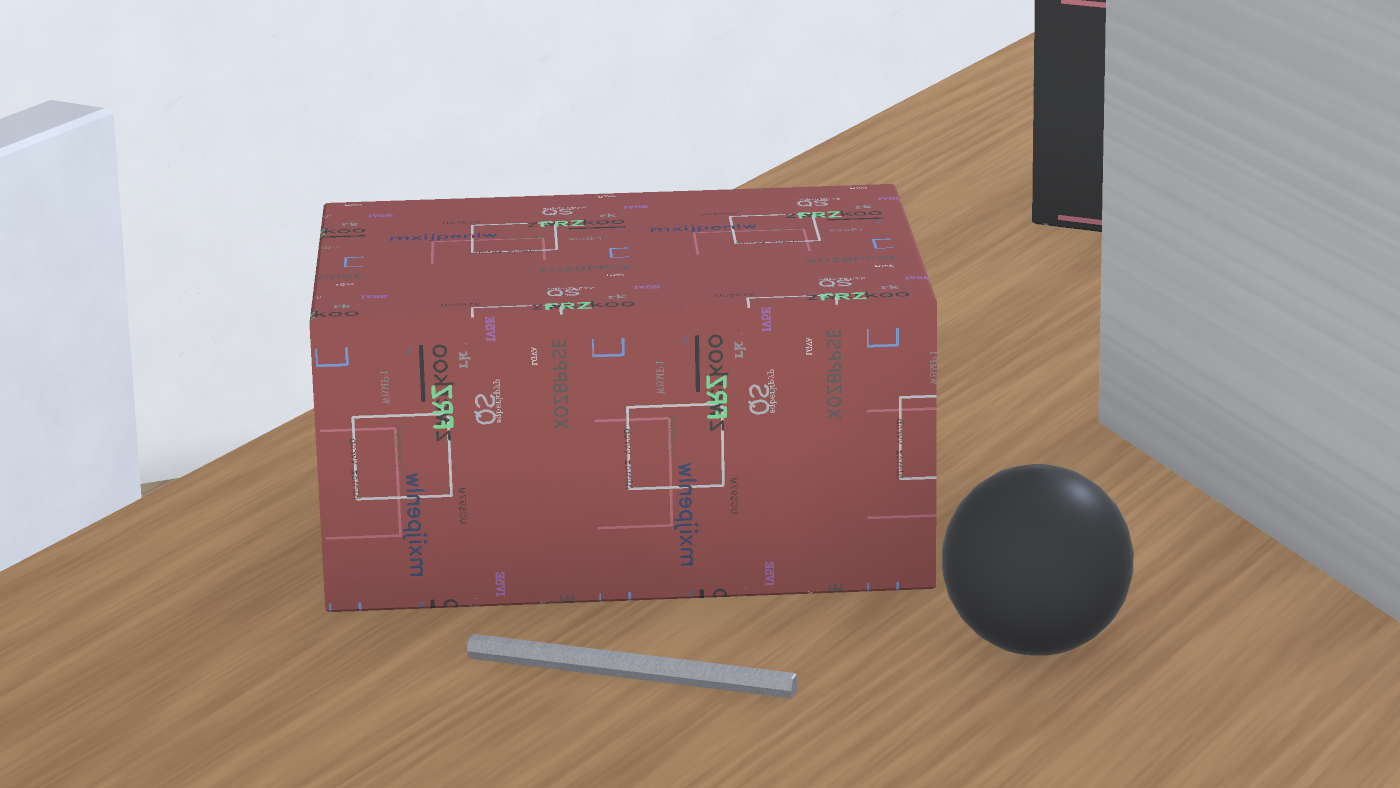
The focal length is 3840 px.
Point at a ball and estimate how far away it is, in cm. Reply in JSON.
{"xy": [1037, 559], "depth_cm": 77.9}
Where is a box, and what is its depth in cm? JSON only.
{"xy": [623, 398], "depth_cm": 81.7}
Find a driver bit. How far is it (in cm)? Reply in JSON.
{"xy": [632, 666], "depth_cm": 79.3}
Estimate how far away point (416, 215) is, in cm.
87.4
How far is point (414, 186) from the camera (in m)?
3.366
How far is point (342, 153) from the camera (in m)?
3.330
